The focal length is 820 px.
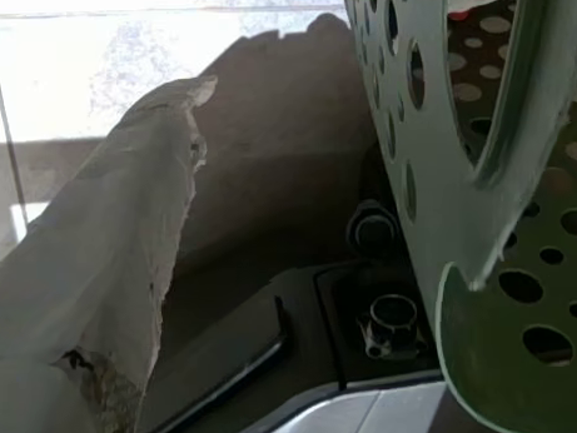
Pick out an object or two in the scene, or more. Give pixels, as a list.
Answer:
- handle cut-out (510, 101)

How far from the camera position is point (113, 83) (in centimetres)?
52.5

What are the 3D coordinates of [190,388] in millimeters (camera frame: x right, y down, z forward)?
(-43, 78, 381)

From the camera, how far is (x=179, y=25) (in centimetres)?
51.2

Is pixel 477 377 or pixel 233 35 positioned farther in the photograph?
pixel 233 35

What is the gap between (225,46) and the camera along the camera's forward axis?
52.6 centimetres

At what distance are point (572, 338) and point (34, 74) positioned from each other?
360 millimetres

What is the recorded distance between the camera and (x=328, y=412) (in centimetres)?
33.7

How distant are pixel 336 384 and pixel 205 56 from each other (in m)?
0.270

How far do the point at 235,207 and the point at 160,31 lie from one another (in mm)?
140

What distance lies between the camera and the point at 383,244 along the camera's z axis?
1.292 ft

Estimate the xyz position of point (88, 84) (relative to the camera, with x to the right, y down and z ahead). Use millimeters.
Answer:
(-123, -83, 520)

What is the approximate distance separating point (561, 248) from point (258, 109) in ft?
0.906

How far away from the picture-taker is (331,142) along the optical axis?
0.584m

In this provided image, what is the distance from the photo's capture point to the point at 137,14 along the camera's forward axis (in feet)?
1.647

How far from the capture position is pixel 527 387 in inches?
11.07

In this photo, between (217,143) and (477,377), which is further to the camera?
(217,143)
